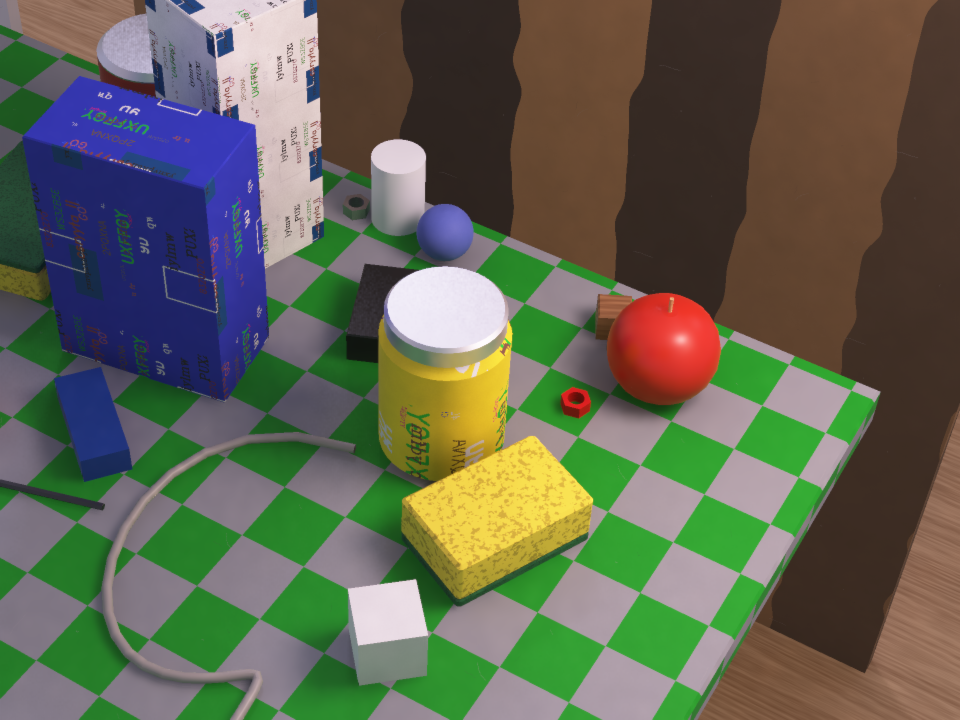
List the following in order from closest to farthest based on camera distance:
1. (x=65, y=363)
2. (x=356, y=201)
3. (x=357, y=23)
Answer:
(x=65, y=363), (x=356, y=201), (x=357, y=23)

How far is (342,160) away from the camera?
5.656 feet

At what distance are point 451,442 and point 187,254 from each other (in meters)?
0.180

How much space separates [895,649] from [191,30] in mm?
1142

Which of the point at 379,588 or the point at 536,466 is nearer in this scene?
the point at 379,588

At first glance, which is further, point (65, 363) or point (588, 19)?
point (588, 19)

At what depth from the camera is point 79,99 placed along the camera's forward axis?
96.2cm

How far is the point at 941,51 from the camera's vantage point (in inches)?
51.08

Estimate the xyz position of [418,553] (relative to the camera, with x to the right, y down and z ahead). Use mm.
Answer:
(-34, 107, 952)

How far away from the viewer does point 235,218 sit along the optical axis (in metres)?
0.965

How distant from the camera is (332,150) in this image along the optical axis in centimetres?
172.3

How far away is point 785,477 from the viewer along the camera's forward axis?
3.311ft

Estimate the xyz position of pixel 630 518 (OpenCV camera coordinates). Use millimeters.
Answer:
(86, 90, 983)

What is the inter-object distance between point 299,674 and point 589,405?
0.250 m

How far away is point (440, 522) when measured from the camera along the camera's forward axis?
3.051 ft

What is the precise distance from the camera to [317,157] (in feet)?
3.572

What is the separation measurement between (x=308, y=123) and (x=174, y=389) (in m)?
0.183
